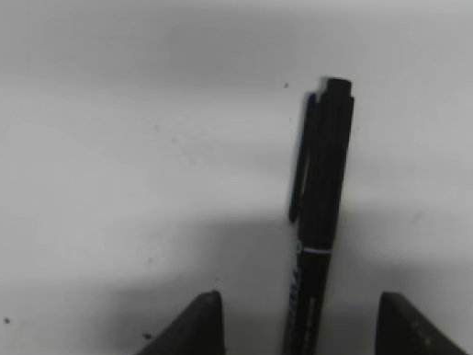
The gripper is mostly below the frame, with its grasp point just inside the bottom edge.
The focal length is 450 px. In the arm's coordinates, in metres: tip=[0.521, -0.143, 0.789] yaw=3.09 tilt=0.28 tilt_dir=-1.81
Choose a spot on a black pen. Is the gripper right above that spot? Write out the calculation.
Black pen: at (317, 249)
Going straight down, the gripper lands at: (296, 319)
Error right in the image ≈ 0.005 m
Error up in the image ≈ 0.020 m
Image right, in the arm's axes = (cos(yaw), sin(yaw)) = (cos(3.09), sin(3.09)) = (-0.999, 0.052)
Image up, in the arm's axes = (-sin(yaw), cos(yaw)) = (-0.052, -0.999)
Move = error right · image right + error up · image up = 0.005 · (-0.999, 0.052) + 0.020 · (-0.052, -0.999) = (-0.006, -0.020) m
Goal = tip + move = (0.521, -0.143) + (-0.006, -0.020) = (0.515, -0.163) m
Length of the move = √((-0.006)² + (-0.020)²) = 0.021 m
Lined up (within 0.02 m)? 0.021 ≥ 0.02, so no
